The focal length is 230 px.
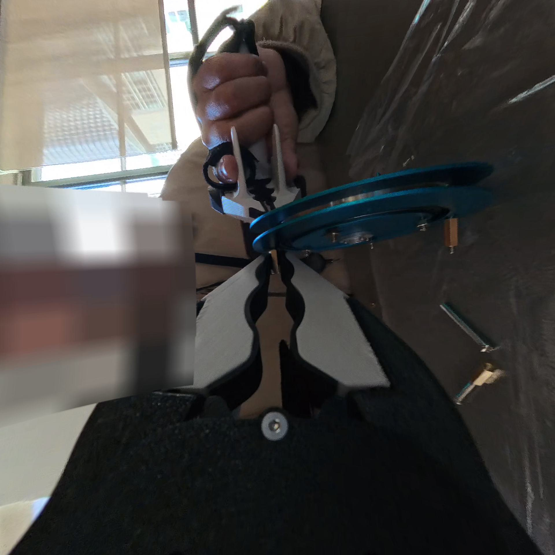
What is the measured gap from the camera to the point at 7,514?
4.863 ft

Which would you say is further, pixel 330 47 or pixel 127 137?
pixel 127 137

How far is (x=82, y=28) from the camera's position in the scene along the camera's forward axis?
2.056m

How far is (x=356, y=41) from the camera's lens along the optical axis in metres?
0.214

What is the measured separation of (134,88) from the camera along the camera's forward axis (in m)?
2.066

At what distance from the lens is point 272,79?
0.662 ft

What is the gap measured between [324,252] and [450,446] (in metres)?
0.326

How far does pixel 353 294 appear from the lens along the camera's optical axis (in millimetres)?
321

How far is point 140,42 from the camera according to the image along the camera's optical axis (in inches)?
82.89

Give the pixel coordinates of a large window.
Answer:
(129, 90)

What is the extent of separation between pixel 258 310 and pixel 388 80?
20.3cm

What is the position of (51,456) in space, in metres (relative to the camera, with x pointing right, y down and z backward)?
(-1.336, 1.060, -1.378)

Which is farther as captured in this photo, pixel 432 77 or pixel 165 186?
pixel 165 186

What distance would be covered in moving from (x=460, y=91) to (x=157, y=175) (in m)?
2.385

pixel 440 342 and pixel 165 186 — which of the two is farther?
pixel 165 186

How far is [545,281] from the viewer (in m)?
0.098

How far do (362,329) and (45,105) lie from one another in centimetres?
310.0

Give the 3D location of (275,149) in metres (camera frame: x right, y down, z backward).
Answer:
(-0.001, -0.089, -0.162)
